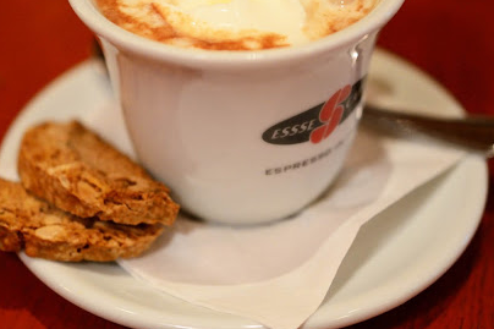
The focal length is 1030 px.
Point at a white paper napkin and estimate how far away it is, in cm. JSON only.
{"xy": [269, 251], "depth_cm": 29.6}
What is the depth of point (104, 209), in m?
0.28
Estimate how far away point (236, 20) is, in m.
0.28
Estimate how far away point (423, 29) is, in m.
0.41
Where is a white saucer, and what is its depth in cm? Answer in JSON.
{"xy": [358, 277], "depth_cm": 28.3}
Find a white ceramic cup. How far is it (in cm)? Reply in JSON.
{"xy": [240, 94], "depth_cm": 26.8}
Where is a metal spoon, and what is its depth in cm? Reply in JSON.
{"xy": [437, 127], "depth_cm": 33.0}
